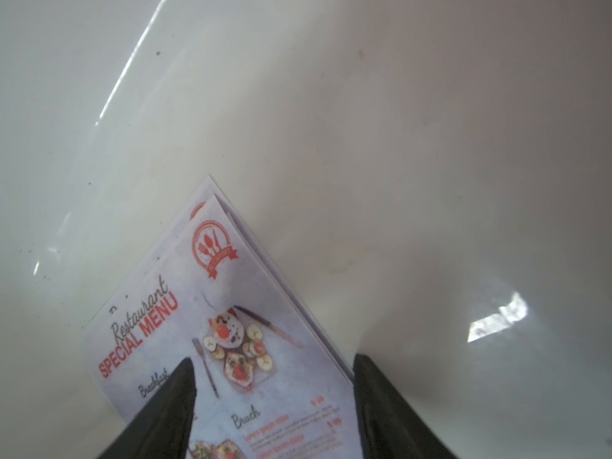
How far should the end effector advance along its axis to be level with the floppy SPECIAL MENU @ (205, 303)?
around 1.1 inches
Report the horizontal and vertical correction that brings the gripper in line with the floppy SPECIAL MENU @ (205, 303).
left: 1.3 inches and up: 0.2 inches
